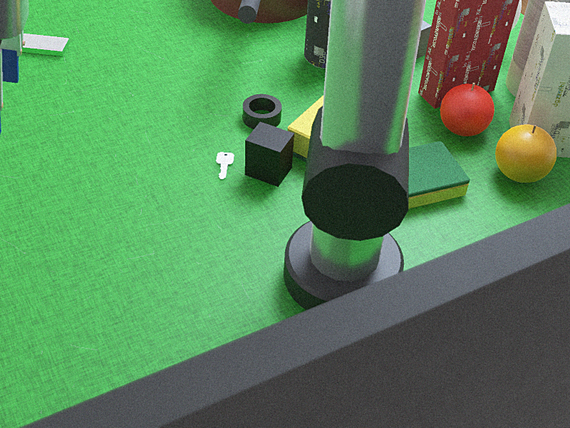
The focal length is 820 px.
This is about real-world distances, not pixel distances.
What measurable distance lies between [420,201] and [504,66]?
312 mm

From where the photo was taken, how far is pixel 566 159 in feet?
3.17

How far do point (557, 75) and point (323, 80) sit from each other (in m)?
0.30

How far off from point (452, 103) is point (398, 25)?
1.294 ft

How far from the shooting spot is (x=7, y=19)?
627 millimetres

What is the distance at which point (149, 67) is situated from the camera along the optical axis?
3.470 feet

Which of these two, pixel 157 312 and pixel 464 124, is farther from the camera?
pixel 464 124

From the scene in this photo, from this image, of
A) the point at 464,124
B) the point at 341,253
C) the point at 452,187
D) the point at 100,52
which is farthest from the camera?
the point at 100,52

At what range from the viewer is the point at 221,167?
92.3 cm

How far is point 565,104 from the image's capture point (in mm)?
912

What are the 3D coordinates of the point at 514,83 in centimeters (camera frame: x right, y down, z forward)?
(29.3, -16.7, 104.3)

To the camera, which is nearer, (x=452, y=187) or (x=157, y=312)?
(x=157, y=312)

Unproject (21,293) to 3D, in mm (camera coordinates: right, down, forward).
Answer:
(-255, 77, 788)

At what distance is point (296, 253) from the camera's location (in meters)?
0.79

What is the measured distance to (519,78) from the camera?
1030 millimetres

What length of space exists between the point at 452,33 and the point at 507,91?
0.505 ft

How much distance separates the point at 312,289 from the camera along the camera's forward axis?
76.4 centimetres

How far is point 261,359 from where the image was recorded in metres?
0.28

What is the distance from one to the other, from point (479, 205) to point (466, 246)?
1.952 feet

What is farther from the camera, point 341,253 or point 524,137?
point 524,137

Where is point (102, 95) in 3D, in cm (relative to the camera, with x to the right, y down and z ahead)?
(-22.7, -14.7, 101.2)

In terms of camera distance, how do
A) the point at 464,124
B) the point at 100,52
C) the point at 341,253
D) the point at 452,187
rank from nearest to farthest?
the point at 341,253
the point at 452,187
the point at 464,124
the point at 100,52

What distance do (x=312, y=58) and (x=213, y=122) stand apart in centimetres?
17.3
